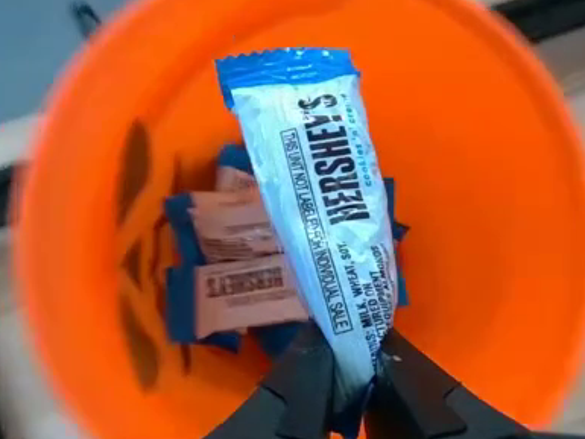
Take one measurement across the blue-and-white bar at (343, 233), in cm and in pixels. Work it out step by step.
True size ≈ 2.3 cm
Edges: (284, 254), (391, 218)
Size in pixels = √((391 - 284)² + (254 - 218)²) = 113 px
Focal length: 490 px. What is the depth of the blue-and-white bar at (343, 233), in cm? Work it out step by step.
Distance = focal length × true size / size in pixels = 490 × 2.3 / 113 = 10.0 cm
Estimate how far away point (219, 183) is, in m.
0.215
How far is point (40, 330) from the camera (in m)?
0.114
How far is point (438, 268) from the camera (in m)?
0.188
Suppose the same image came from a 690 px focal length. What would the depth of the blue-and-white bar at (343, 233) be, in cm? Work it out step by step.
Distance = focal length × true size / size in pixels = 690 × 2.3 / 113 = 14.0 cm
